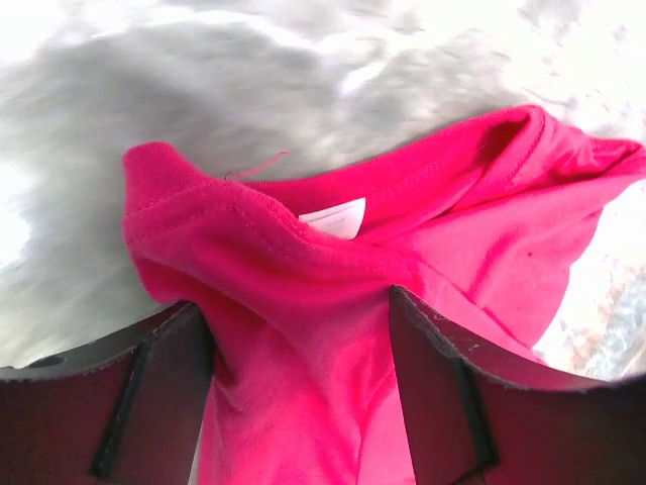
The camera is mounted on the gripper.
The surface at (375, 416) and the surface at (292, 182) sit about 10.6 cm from each other.
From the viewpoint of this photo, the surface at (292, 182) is 14.7 cm away.
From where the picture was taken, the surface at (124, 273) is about 13.5 cm away.
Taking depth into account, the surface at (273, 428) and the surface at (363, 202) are 9.3 cm apart.
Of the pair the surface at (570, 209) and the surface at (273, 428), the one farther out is the surface at (570, 209).
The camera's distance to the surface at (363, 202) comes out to 15.3 cm.
